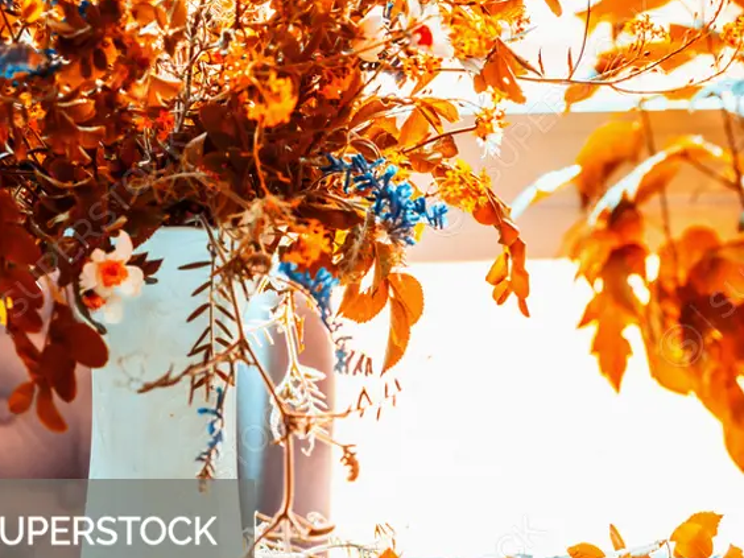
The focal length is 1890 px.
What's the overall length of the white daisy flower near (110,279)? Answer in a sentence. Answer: Tip to tip, the white daisy flower near (110,279) measures about 5.1 cm.
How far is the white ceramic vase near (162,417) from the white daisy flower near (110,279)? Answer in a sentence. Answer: The straight-line distance between the white ceramic vase near (162,417) and the white daisy flower near (110,279) is 11.9 cm.
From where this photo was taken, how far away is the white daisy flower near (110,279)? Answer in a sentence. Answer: Along the camera's viewing axis, the white daisy flower near (110,279) is 106.1 cm out.
